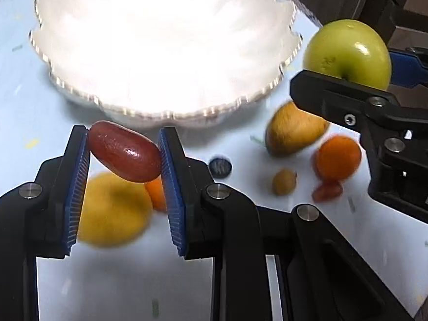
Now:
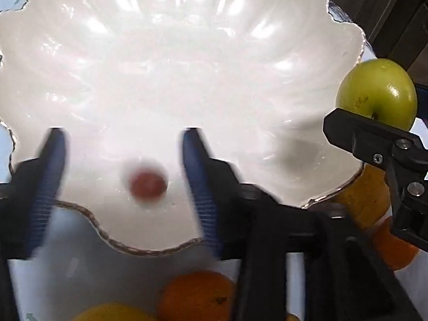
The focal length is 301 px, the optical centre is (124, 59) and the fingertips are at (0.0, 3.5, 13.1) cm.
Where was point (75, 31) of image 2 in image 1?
[90, 13]
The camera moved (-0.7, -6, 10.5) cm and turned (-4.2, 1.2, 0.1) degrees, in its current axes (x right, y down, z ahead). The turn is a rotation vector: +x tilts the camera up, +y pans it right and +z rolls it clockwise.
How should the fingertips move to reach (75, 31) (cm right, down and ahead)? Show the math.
Match in image 1: (90, 13)
Lens distortion: small
Without the rotation = (90, 13) rotated by (4.2, -1.2, -0.1) degrees = (83, -10)
Disparity in y = -10 - 31 = -41 px
Pixels from centre = -10 - 59 = -69 px
Depth = (focal length × move down - pixels from centre × move ahead) / disparity = (301 × (-6) - (-69) × 10.5) / (-41) = (-1806 - (-724.5)) / (-41) = -1081.5 / (-41) = 26.4 cm
Right of the camera = (x - centre x) × depth / focal length = (75 - 124) × 26.4 / 301 = -4.3 cm
Down from the camera = (y - centre y) × depth / focal length = (31 - 59) × 26.4 / 301 = -2.5 cm
From the fingertips = (right, down, depth) - fingertips = (-4.3, -2.5, 26.4) - (0.0, 3.5, 13.1) = (-4.3, -6.0, 13.3) cm
Between the fingers? no
